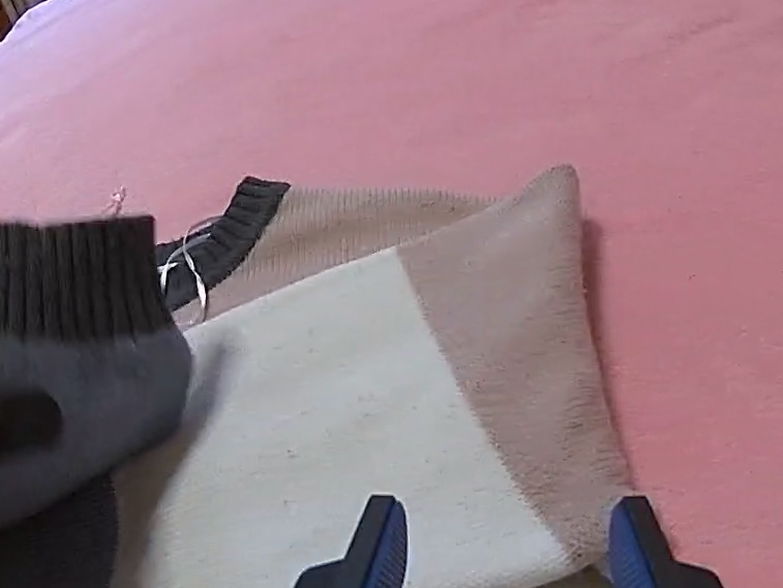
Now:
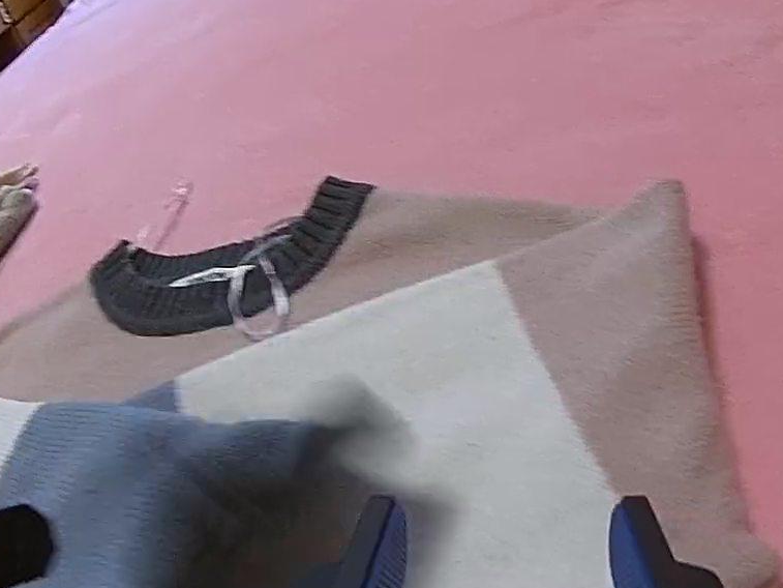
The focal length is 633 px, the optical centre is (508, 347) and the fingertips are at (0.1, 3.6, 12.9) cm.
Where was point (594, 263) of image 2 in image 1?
[487, 245]
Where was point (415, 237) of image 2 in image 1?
[326, 230]
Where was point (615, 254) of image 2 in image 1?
[508, 235]
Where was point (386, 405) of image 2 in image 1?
[294, 383]
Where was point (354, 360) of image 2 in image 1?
[265, 344]
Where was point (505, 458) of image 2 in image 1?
[400, 425]
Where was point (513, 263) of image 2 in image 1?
[413, 249]
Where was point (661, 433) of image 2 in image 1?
[542, 395]
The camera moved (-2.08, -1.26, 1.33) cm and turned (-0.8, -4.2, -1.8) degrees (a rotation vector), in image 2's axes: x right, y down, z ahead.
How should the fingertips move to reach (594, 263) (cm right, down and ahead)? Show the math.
Match in image 1: (487, 245)
Lens distortion: small
Corrected for the turn = (487, 245) rotated by (0.8, 4.2, 1.8) degrees = (537, 236)
Parallax in x = 537 - 594 = -57 px
Pixels from centre = 537 - 508 = 29 px
Depth = (focal length * move right - pixels from centre * move ahead) / parallax = (633 * (-2.08) - 29 * 1.33) / (-57) = (-1316.64 - 38.57) / (-57) = -1355.21 / (-57) = 23.8 cm
Right of the camera = (x - centre x) * depth / focal length = (594 - 508) * 23.8 / 633 = 3.2 cm
Down from the camera = (y - centre y) * depth / focal length = (263 - 347) * 23.8 / 633 = -3.2 cm
Offset = (right, down, depth) - fingertips = (3.2, -3.2, 23.8) - (0.1, 3.6, 12.9) = (3.1, -6.8, 10.9) cm
If I closed now, would that point be between the fingertips? no
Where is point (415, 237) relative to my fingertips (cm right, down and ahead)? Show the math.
Match in image 1: (326, 230)
Lens distortion: too large to triangulate
Depth by eye ~ 27.5 cm
Right of the camera = (x - centre x) * depth / focal length = (415 - 508) * 27.5 / 633 = -4.0 cm
Down from the camera = (y - centre y) * depth / focal length = (237 - 347) * 27.5 / 633 = -4.8 cm
Offset = (right, down, depth) - fingertips = (-4.0, -4.8, 27.5) - (0.1, 3.6, 12.9) = (-4.1, -8.4, 14.6) cm
If I closed now, would that point be between the fingertips? no
